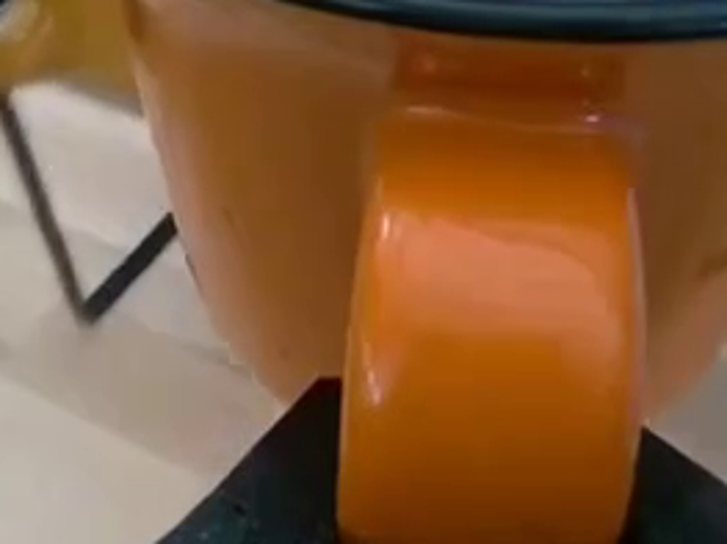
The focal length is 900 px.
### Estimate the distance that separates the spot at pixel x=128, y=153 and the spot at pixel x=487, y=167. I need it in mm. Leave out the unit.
432

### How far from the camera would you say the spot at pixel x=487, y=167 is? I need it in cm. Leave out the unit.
8.1

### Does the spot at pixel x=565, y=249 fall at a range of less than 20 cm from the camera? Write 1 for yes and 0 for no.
1

